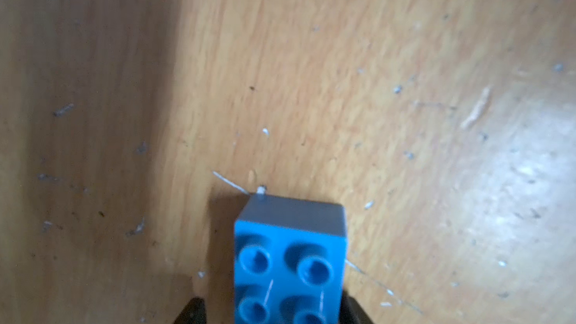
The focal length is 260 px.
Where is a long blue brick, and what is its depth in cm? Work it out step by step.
Location: (288, 289)
Opposite edges: (234, 292), (341, 293)
Size in pixels = √((341 - 234)² + (293 - 292)²) = 107 px
Real size ≈ 3.1 cm
Depth = focal length · real size / size in pixels = 260 · 3.1 / 107 = 7.5 cm
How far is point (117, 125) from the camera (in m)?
0.095
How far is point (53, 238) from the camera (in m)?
0.116
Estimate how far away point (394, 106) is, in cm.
7.6
